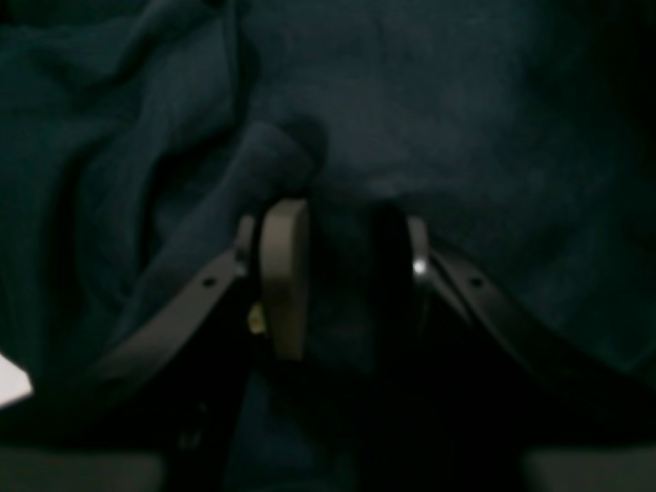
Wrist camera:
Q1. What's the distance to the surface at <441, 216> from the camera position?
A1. 120 millimeters.

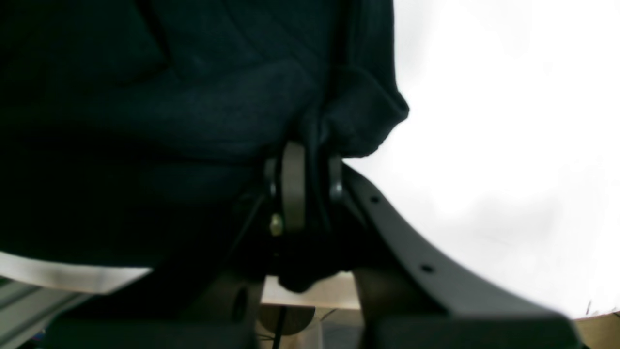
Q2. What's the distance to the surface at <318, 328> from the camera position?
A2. 950 millimeters.

